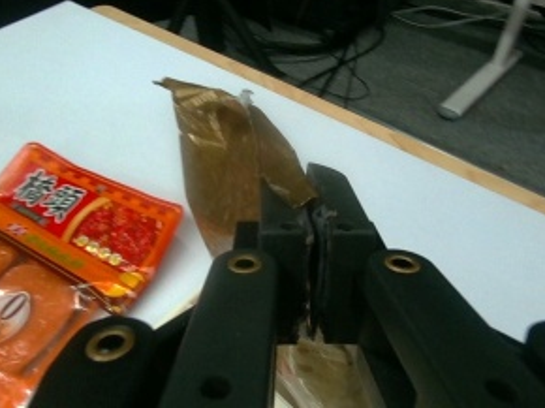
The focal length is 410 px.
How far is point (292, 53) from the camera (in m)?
1.65
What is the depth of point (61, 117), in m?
0.43
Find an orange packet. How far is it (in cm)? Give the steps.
Location: (94, 226)
Edges: (47, 262), (100, 178)
Apparent size = sqrt((100 - 47)^2 + (262 - 178)^2) = 99 px
Real size ≈ 8.1 cm
Depth = focal length * real size / apparent size = 410 * 8.1 / 99 = 33.5 cm
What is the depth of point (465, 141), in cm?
126.0
